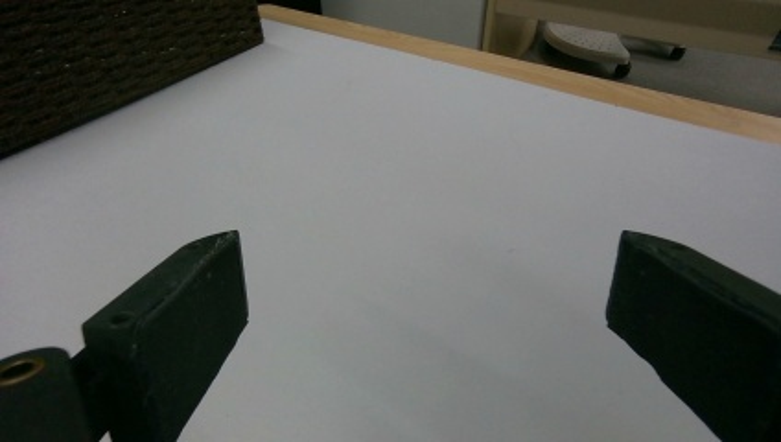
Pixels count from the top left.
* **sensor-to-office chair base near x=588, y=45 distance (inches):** 65.4
